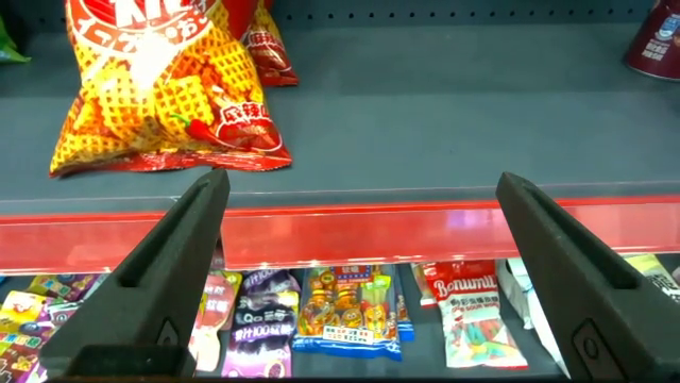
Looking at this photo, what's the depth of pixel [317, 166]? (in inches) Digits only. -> 9.5
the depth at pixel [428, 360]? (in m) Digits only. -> 0.479
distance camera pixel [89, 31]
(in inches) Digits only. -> 7.8
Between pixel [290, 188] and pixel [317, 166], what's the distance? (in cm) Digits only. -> 2.8
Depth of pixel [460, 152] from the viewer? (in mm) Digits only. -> 260
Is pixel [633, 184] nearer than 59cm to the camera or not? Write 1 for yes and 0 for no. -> 1
